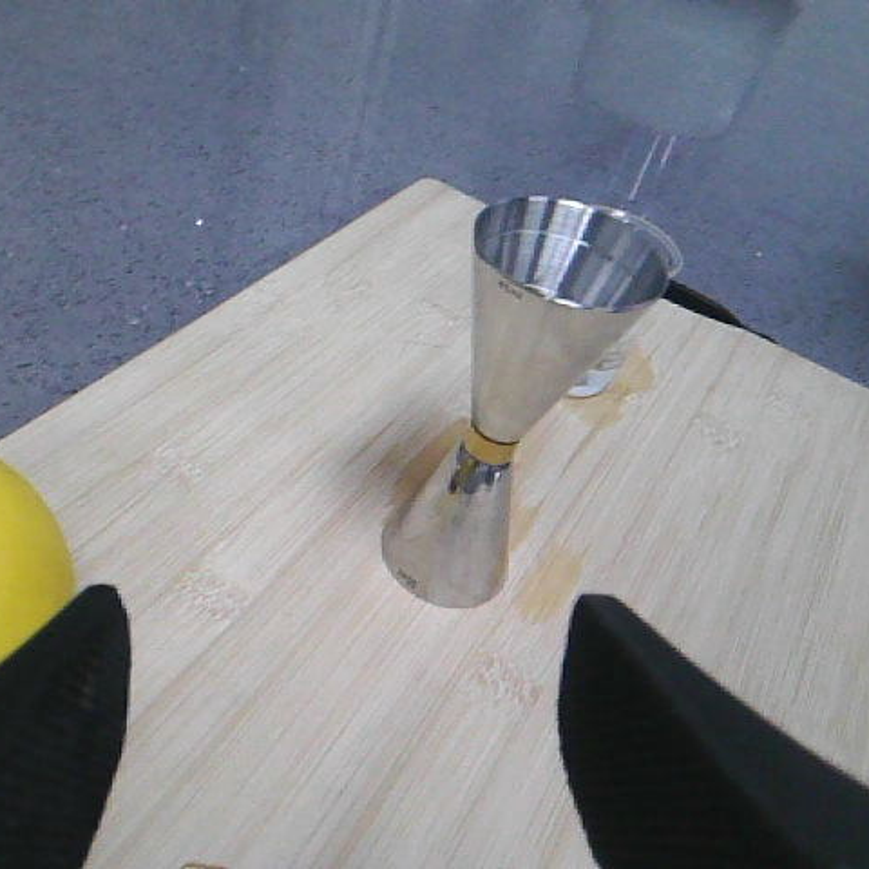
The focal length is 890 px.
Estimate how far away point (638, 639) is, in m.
0.10
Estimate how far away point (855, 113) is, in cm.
72.6
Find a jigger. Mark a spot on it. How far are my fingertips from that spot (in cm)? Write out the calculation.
Where the fingertips would meet: pixel (351, 651), depth ≈ 11.6 cm
Jigger: pixel (567, 272), depth ≈ 22.9 cm
Forward = object depth - fingertip depth = 22.9 - 11.6 = 11.3 cm
Right of the fingertips ≈ 5.5 cm
Down from the fingertips ≈ -6.5 cm
Distance = √(forward² + right² + down²) = √(11.3² + 5.5² + (-6.5)²) = 14.1 cm
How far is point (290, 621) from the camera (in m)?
0.26
